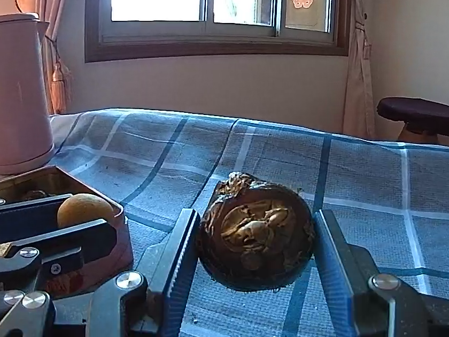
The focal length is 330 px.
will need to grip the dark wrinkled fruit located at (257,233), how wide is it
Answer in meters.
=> 0.040 meters
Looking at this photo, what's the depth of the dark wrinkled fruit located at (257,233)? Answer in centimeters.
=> Estimated at 10.1 centimeters.
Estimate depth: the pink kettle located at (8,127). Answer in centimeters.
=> Roughly 37.8 centimeters.
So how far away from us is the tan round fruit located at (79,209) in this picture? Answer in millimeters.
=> Maybe 139 millimeters.
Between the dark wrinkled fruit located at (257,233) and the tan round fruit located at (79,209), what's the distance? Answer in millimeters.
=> About 93 millimeters.
